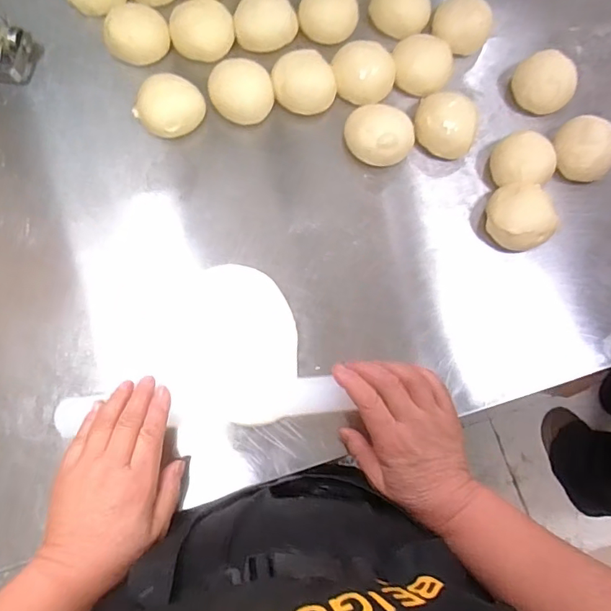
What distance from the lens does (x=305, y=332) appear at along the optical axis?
463 millimetres

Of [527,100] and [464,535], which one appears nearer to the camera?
[464,535]

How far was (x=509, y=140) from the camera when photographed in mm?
509

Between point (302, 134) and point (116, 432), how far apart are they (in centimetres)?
35.3

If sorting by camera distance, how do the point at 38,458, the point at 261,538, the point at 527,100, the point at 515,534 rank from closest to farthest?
the point at 261,538 → the point at 515,534 → the point at 38,458 → the point at 527,100

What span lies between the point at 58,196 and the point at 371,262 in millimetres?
312

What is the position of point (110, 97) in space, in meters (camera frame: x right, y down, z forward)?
(-0.204, -0.217, 0.513)

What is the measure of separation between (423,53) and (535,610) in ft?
1.68

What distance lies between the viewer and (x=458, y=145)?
1.669ft

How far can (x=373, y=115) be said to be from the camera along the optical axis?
491 mm

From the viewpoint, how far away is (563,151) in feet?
1.68

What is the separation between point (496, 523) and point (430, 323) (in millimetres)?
178

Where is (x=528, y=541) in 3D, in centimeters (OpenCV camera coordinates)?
(16.4, 17.4, 35.9)

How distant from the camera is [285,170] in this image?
517 mm

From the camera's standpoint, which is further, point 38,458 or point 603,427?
point 603,427

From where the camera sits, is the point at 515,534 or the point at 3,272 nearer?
the point at 515,534

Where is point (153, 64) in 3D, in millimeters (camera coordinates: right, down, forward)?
(-165, -260, 535)

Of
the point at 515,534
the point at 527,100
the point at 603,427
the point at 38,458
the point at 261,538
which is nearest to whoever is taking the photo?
the point at 261,538

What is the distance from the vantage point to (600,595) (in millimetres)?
319

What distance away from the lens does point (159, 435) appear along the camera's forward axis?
1.209 ft

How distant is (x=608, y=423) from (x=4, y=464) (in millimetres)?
1466

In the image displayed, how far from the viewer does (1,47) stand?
0.49m

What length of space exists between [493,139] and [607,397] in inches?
45.23
